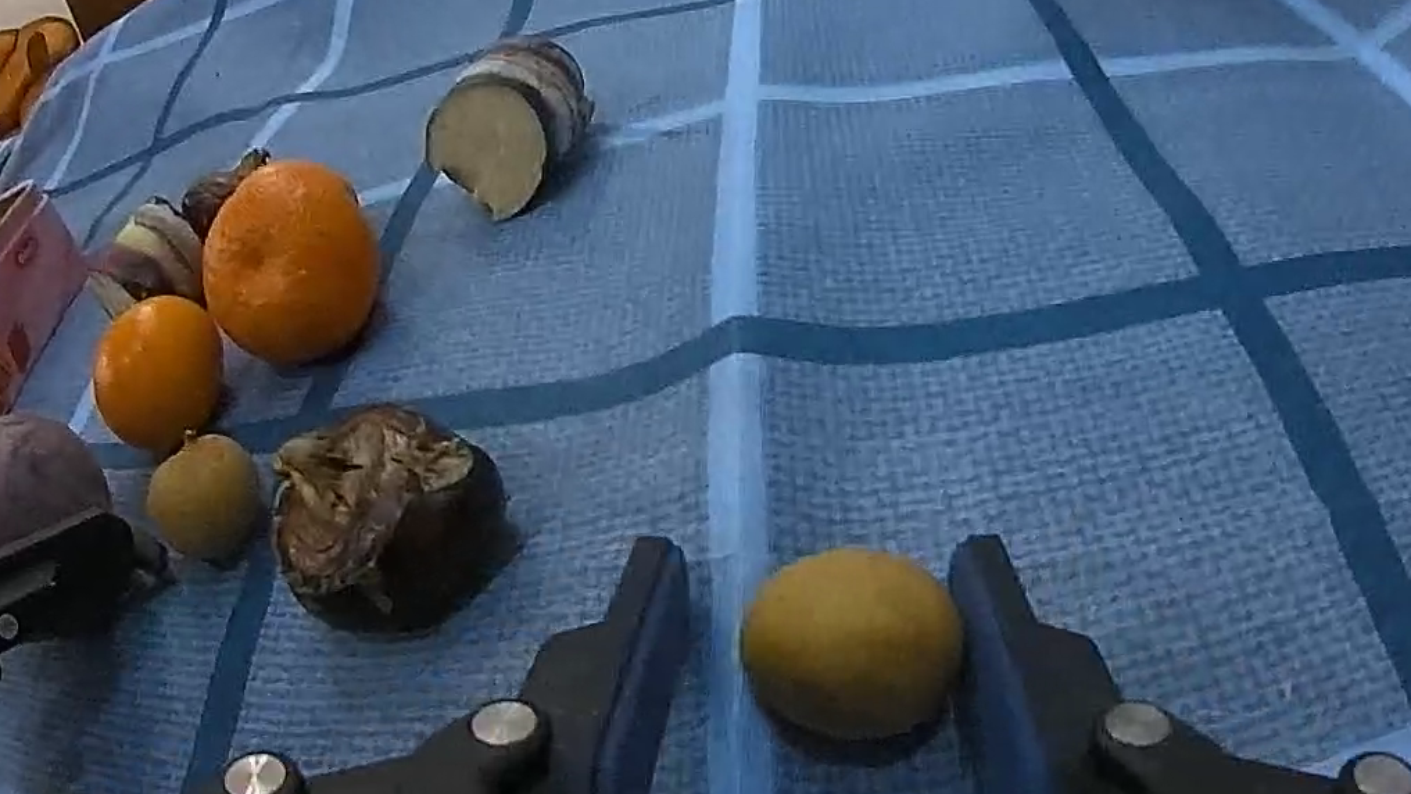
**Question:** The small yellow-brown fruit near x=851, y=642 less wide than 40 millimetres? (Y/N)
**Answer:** Y.

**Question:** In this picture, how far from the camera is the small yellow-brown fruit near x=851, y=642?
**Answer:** 99 millimetres.

